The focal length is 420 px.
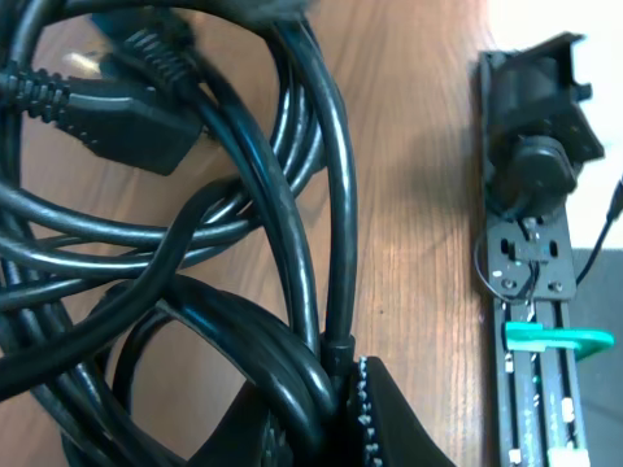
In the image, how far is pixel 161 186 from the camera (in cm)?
50.0

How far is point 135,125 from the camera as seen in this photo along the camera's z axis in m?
0.11

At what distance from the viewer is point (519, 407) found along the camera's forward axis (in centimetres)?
31.9

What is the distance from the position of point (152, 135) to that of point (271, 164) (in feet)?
0.11

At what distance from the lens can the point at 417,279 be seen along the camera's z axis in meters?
0.40

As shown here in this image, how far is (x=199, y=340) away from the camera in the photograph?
0.41m

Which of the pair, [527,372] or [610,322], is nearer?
[527,372]

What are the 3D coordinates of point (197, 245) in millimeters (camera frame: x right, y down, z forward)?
(-29, 3, 109)

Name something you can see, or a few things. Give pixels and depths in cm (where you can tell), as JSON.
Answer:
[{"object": "black plug", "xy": [127, 109], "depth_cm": 10.2}, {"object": "cable", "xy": [166, 221]}]

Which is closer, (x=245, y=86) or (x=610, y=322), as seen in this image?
(x=610, y=322)

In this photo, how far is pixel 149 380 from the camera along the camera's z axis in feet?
1.30

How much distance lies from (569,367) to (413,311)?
0.13m

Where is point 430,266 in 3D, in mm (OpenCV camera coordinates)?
(113, 32, 400)

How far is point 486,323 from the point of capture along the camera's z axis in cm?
36.7

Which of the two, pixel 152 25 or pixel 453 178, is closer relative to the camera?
pixel 152 25

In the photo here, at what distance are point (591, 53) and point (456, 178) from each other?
18.5 cm

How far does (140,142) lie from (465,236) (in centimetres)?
35.6

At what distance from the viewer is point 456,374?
35.2cm
